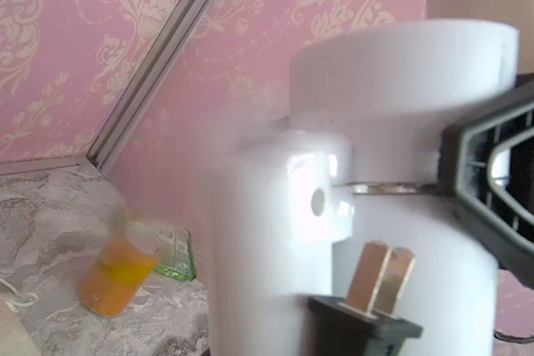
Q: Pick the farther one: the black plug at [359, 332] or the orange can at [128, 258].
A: the orange can
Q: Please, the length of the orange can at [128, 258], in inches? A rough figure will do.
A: 5 inches
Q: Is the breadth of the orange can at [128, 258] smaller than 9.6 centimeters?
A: yep
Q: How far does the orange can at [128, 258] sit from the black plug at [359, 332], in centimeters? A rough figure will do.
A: 45 centimeters
